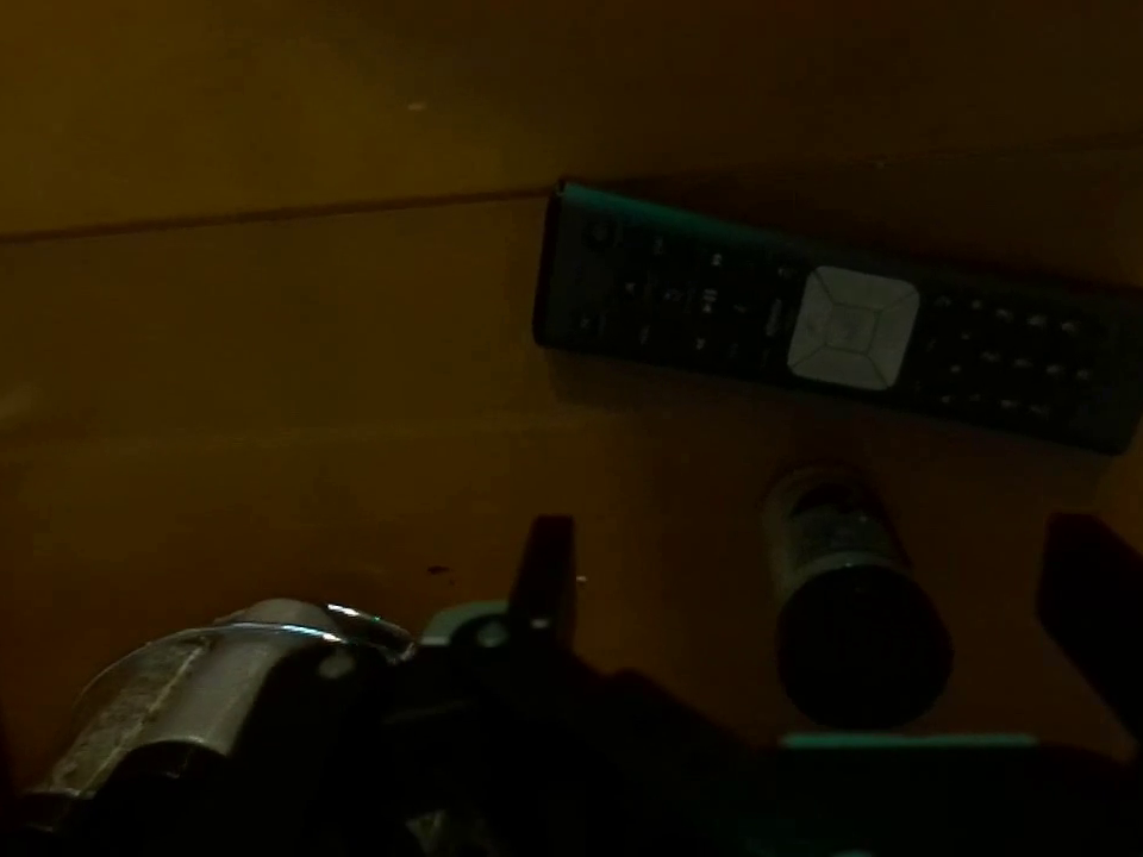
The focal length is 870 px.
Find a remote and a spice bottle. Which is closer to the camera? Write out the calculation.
Remote: at (857, 321), depth ≈ 26.3 cm
Spice bottle: at (857, 596), depth ≈ 22.3 cm
Depths: 22.3 < 26.3
Closer to the camera: spice bottle
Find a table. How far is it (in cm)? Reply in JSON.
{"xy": [179, 321], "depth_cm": 30.2}
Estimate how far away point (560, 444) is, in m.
0.309
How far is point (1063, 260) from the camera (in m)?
0.276
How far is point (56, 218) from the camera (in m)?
0.292
